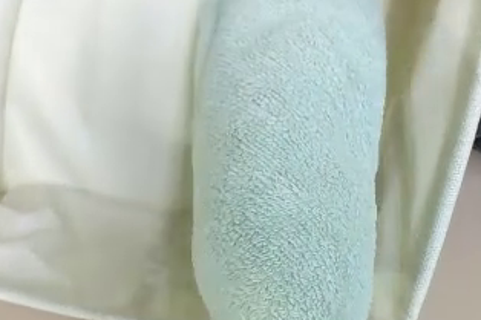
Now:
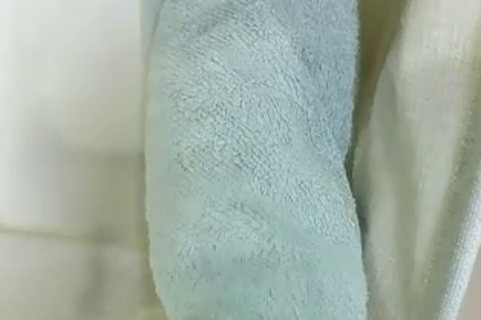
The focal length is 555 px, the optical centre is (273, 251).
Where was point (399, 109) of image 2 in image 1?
[406, 119]
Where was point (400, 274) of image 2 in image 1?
[398, 235]
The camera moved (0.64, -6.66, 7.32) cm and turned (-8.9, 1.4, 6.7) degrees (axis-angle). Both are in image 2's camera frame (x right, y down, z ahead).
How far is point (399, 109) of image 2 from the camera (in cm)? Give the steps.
In image 1: (406, 119)
Lens distortion: too large to triangulate
Depth ~ 19.0 cm
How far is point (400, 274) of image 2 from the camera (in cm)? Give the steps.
In image 1: (398, 235)
Lens distortion: small
Corrected for the turn = (398, 235) rotated by (8.9, -1.4, -6.7) degrees = (378, 134)
Shift in y = 134 - 274 = -140 px
Pixels from centre = 134 - 251 = -117 px
Depth = (focal length * move down - pixels from centre * move ahead) / shift = (555 * (-6.66) - (-117) * 7.32) / (-140) = (-3696.3 - (-856.44)) / (-140) = -2839.86 / (-140) = 20.3 cm
